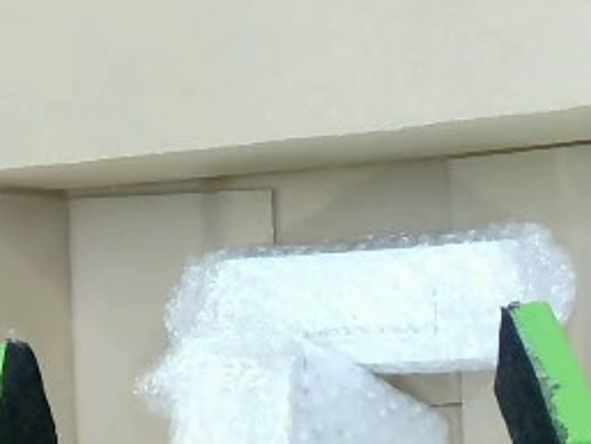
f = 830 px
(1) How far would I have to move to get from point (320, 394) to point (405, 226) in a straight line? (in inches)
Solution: approx 5.2 in
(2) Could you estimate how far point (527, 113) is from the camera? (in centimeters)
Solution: 29.9 cm or so.
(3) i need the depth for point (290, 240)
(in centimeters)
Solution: 42.9 cm, roughly.
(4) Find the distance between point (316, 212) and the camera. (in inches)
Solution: 16.7 in.
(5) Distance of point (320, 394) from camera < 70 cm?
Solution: yes
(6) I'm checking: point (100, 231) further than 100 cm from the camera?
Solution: no
